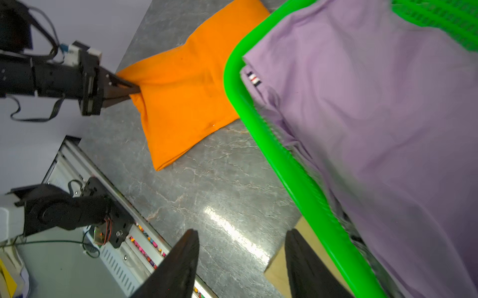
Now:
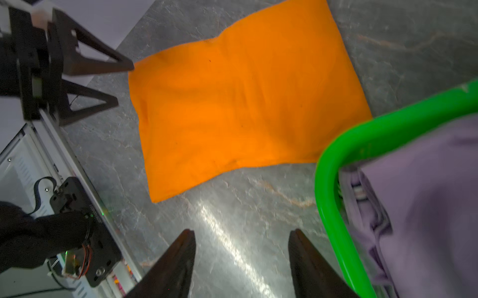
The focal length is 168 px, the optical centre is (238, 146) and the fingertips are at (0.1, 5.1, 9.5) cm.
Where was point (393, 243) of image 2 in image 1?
[291, 112]
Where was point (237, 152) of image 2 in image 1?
[210, 116]
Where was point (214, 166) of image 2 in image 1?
[196, 131]
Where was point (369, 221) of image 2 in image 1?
[267, 99]
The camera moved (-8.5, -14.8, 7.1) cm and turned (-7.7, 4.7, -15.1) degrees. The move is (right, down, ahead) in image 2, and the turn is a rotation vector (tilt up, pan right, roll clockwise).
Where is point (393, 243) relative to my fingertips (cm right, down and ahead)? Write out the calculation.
In image 1: (291, 112)
Lens distortion: small
With the camera's turn undone = (291, 112) rotated by (7.7, -4.7, 15.1) degrees = (288, 103)
Shift in y = 103 - 243 = -140 px
Pixels from centre = 103 - 146 = -43 px
Depth = (focal length · move down - pixels from centre · move ahead) / shift = (168 · (-14.8) - (-43) · 7.1) / (-140) = (-2486.4 - (-305.3)) / (-140) = -2181.1 / (-140) = 15.6 cm
Right of the camera ≈ 14.5 cm
Down from the camera ≈ 8.4 cm
From the fingertips = (right, down, depth) - fingertips = (14.5, 8.4, 15.6) - (0.1, 5.1, 9.5) = (14.4, 3.3, 6.1) cm
If I closed now, would that point be between the fingertips? no
